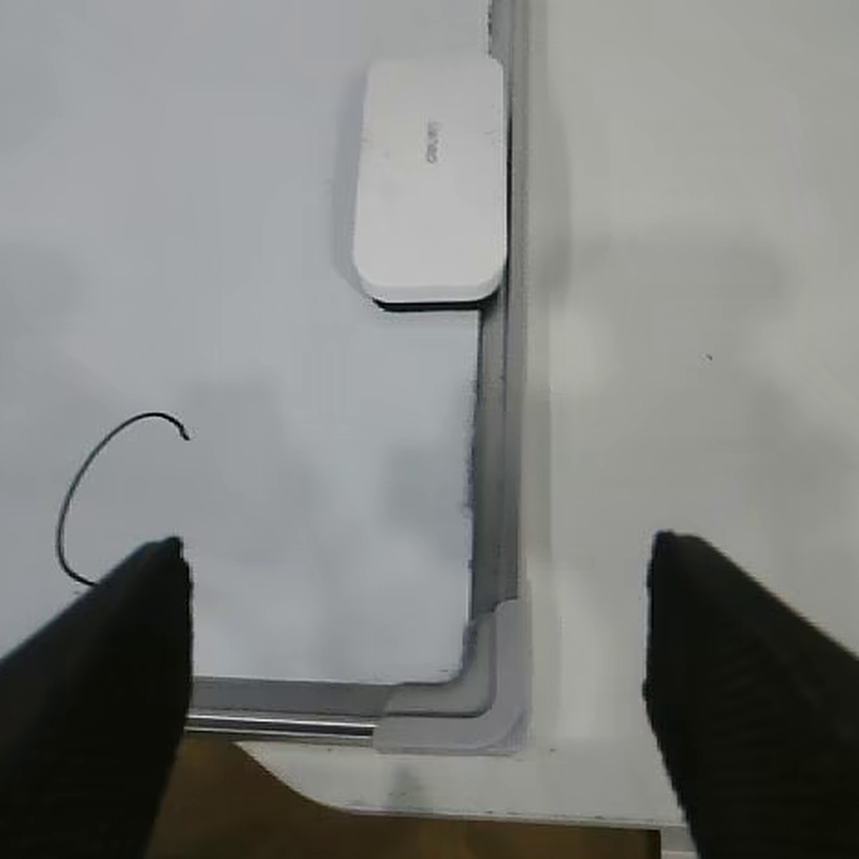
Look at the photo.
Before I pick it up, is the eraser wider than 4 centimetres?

Yep.

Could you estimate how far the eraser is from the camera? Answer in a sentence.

Measured from the camera, the eraser is 36.0 centimetres away.

